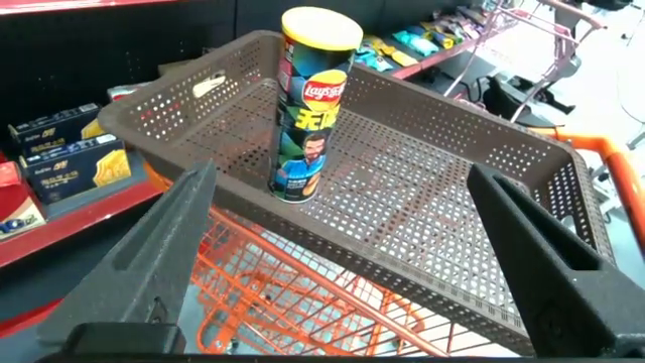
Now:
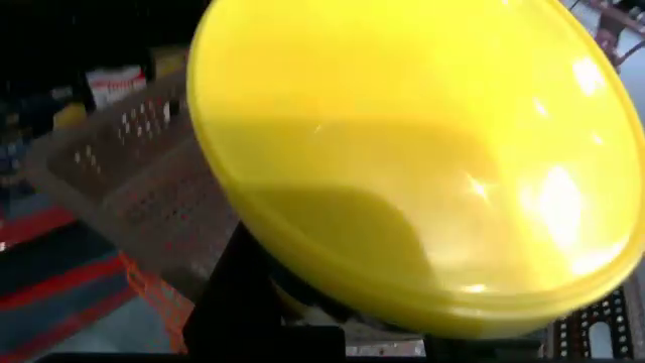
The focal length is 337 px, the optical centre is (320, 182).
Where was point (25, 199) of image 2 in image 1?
[64, 197]
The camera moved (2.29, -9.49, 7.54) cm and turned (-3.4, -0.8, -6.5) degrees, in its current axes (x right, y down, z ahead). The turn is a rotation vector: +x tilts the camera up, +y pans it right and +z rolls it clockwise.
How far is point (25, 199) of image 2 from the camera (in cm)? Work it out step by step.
Same point in image 1: (64, 197)
Lens distortion: small
With the camera's turn undone = (64, 197) rotated by (3.4, 0.8, 6.5) degrees = (72, 148)
Parallax in y = 148 - 199 = -51 px
Pixels from centre = 148 - 182 = -34 px
Depth = (focal length × move down - pixels from centre × move ahead) / parallax = (337 × (-9.49) - (-34) × 7.54) / (-51) = (-3198.13 - (-256.36)) / (-51) = -2941.77 / (-51) = 57.7 cm
